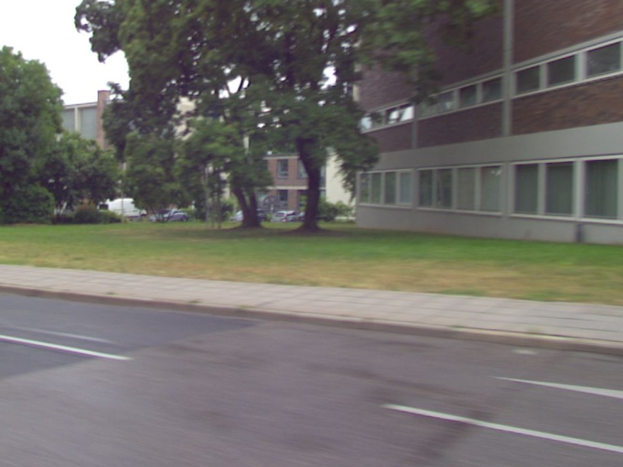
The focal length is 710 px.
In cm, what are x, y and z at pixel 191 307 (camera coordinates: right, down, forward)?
(-187, 112, 1089)

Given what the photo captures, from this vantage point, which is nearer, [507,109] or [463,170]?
[507,109]

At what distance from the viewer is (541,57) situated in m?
22.1

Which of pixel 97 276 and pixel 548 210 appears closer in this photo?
pixel 97 276

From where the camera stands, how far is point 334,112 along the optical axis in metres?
20.1

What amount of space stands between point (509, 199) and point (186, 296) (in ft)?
49.8

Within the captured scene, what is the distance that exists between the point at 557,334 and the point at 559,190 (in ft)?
47.5

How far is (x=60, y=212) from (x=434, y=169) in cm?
2899

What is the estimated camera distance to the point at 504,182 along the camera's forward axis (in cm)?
2422

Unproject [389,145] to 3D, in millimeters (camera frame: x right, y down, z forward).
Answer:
(3429, -3938, 33432)

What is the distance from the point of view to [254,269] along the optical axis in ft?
46.4

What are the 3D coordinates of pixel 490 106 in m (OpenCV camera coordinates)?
(5.79, -4.14, 24.83)

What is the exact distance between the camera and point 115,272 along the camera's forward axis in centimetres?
1497

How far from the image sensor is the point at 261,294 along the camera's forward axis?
37.6 ft

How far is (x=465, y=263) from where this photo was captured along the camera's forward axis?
1347 cm

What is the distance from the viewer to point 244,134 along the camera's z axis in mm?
20521

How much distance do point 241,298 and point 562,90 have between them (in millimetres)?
13819

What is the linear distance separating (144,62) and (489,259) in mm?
13564

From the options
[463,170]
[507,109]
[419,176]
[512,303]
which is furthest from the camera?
[419,176]

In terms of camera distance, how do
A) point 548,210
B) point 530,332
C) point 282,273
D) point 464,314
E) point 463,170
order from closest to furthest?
point 530,332, point 464,314, point 282,273, point 548,210, point 463,170

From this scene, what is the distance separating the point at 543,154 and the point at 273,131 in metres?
7.95

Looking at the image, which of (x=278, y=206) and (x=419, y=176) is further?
(x=278, y=206)

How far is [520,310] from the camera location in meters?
9.55
